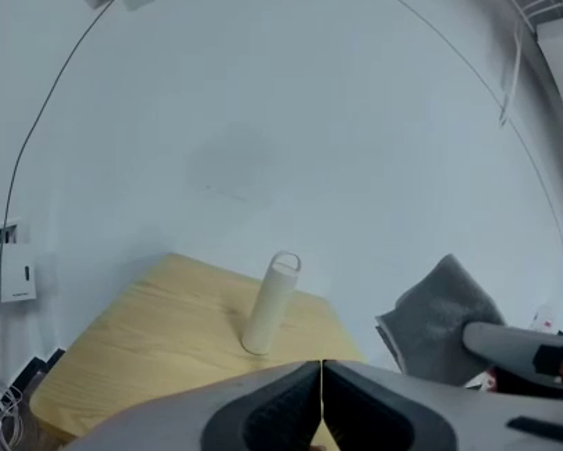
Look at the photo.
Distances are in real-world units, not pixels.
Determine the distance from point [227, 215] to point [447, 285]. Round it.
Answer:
~64 centimetres.
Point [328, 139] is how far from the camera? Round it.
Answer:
~70 centimetres.
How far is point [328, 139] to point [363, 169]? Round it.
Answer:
~17 centimetres.
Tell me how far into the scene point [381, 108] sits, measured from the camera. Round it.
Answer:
~70 centimetres.
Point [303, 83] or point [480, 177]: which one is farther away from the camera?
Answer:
Point [480, 177].
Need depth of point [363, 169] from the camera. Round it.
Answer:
~73 centimetres.
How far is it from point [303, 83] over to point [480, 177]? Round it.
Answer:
~102 centimetres.
